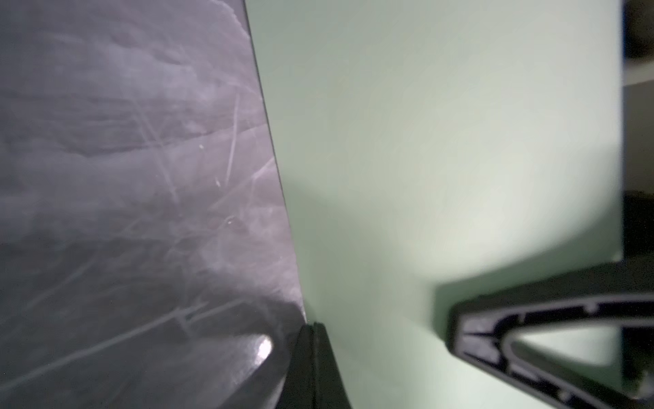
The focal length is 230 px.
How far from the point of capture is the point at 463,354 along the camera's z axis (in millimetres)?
86

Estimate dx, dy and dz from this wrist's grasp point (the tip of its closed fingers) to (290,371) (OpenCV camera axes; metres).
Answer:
(-0.008, -0.004, -0.026)

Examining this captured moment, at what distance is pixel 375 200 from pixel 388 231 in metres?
0.013

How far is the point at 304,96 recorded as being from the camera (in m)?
0.088

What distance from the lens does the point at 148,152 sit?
0.234 feet

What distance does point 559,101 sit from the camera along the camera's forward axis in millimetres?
62

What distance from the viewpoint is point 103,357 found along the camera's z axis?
0.209ft

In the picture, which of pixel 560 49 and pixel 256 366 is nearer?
pixel 560 49

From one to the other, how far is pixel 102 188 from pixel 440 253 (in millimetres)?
110

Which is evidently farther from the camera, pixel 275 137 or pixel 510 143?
pixel 275 137

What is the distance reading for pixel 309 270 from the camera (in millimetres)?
96

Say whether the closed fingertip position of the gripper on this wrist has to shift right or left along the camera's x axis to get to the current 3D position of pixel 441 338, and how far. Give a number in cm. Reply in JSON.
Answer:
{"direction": "right", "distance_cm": 5.2}

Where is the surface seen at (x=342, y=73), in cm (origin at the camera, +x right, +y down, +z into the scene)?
(1.0, -4.5, 8.2)

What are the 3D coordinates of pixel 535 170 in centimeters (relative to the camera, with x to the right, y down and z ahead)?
(6.4, -1.0, 6.6)

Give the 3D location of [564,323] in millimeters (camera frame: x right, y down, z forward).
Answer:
(71, 32, 65)

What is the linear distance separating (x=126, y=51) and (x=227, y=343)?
0.308 feet

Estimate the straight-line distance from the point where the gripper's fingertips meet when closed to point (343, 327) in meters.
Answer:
0.013

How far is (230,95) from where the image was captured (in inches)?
3.32

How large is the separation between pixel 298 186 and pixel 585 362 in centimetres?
10.8

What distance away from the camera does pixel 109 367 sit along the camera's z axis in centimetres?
6.4

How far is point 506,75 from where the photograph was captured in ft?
0.213

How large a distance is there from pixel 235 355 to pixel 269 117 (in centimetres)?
8.4

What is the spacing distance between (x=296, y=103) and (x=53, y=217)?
79 millimetres
